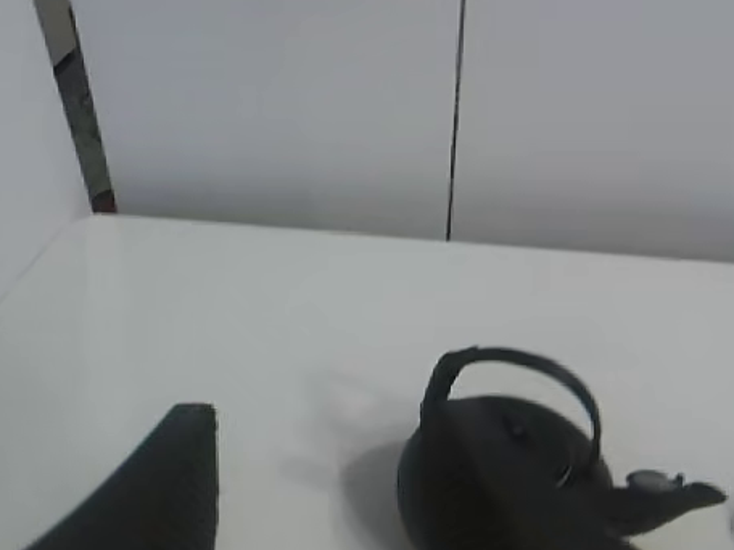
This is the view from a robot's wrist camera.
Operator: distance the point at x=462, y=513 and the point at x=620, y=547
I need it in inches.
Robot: about 0.9 in
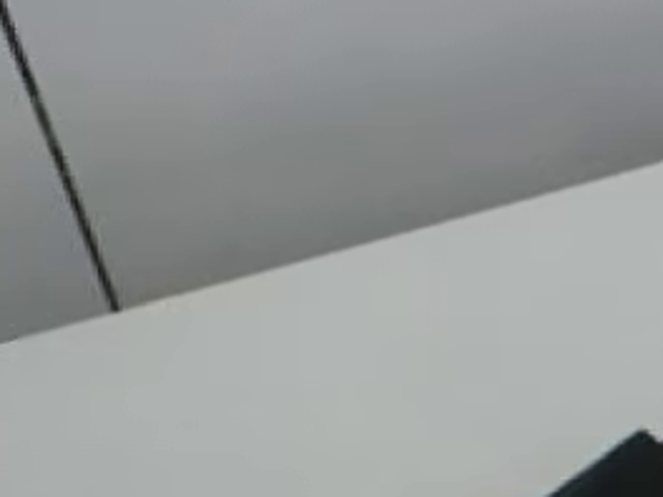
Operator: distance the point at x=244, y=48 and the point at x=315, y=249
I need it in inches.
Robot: about 3.9 in
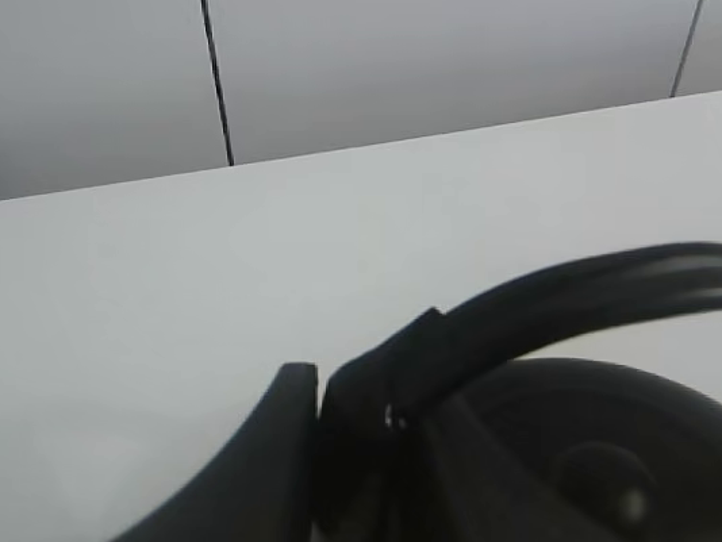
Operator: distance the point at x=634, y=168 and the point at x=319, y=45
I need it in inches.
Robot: about 9.3 in
